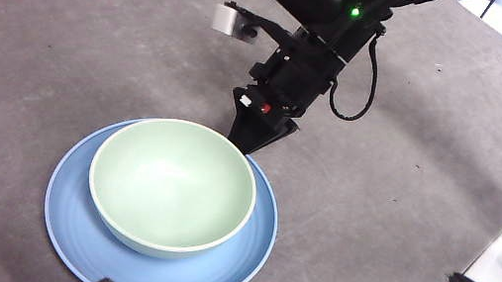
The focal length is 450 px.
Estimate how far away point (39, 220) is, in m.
0.390
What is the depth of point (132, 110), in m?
0.504
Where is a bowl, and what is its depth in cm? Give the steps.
Location: (173, 187)
Edges: (98, 210), (247, 161)
Apparent span = √((247 − 98)² + (210 − 161)²) = 157 px
True span ≈ 14.0 cm
Distance = focal length × true span / apparent span = 450 × 14.0 / 157 = 40.1 cm
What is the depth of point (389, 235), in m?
0.499
